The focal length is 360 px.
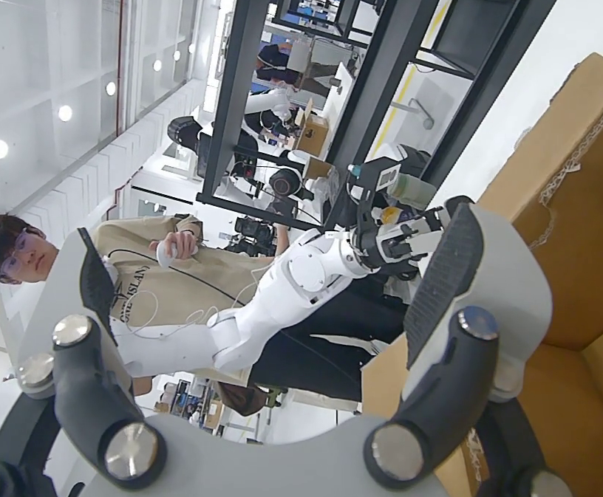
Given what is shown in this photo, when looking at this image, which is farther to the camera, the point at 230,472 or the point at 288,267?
the point at 288,267

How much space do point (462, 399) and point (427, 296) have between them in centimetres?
3.2

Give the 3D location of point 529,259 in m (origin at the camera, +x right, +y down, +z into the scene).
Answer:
(0.052, 0.003, 0.083)

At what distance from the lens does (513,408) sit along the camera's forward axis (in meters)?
0.082

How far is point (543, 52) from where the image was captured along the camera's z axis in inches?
18.63

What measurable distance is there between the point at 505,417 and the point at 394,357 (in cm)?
31.0

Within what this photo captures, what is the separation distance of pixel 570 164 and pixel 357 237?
0.308 m

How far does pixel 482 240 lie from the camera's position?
3.30 inches

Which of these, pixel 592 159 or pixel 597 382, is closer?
pixel 592 159

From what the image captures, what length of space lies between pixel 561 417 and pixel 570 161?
0.202m

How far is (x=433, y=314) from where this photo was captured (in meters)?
0.087

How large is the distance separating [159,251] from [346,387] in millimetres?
620

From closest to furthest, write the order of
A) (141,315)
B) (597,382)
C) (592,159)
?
1. (592,159)
2. (597,382)
3. (141,315)

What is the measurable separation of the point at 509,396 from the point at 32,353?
0.341 ft

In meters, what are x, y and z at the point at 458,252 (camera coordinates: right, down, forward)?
(0.039, 0.002, 0.090)

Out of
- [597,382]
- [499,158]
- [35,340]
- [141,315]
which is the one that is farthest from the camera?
[141,315]

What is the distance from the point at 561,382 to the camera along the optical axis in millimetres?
320

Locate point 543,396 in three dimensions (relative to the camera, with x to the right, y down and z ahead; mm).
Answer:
(195, 120, 305)

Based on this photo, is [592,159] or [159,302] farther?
[159,302]

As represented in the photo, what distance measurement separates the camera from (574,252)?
272 millimetres

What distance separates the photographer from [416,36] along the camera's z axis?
616 millimetres

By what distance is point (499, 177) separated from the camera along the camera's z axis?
0.913 feet

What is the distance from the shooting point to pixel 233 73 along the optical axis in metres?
0.709
